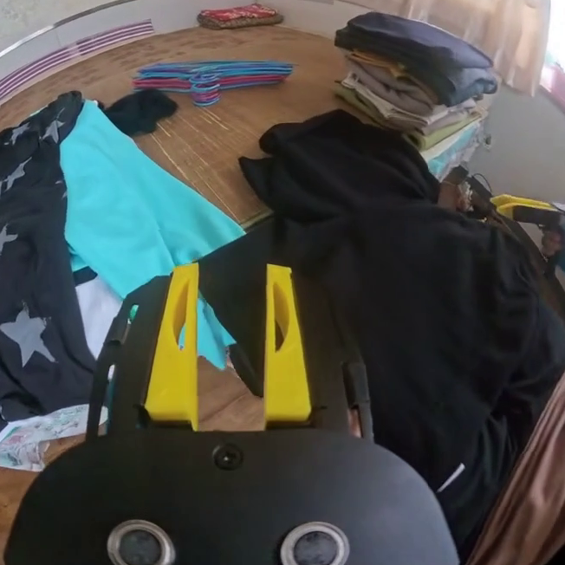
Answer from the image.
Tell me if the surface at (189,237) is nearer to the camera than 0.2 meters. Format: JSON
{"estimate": false}

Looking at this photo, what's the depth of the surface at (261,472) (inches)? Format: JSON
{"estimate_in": 1.8}

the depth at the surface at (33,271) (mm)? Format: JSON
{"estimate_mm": 184}

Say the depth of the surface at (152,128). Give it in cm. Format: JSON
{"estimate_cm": 44.1}

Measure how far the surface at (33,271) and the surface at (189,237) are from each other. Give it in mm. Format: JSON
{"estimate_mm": 207}

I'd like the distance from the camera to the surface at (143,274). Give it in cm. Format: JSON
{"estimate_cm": 22.7}

